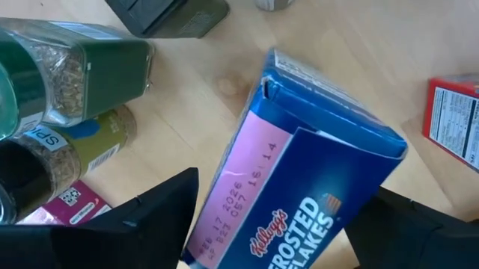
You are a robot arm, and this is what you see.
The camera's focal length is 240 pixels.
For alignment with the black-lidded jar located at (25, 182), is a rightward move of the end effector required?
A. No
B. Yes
A.

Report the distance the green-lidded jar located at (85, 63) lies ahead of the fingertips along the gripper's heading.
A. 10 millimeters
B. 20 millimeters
B.

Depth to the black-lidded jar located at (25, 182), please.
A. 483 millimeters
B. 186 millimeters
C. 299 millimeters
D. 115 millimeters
D.

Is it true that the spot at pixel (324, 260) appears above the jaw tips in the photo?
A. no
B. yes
A.

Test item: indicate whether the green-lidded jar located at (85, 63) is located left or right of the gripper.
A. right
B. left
B.

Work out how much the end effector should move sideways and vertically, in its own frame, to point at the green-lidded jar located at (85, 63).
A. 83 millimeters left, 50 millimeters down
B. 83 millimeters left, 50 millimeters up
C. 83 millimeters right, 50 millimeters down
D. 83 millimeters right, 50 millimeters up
B.

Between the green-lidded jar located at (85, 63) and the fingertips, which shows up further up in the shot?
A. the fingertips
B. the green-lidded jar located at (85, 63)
B.

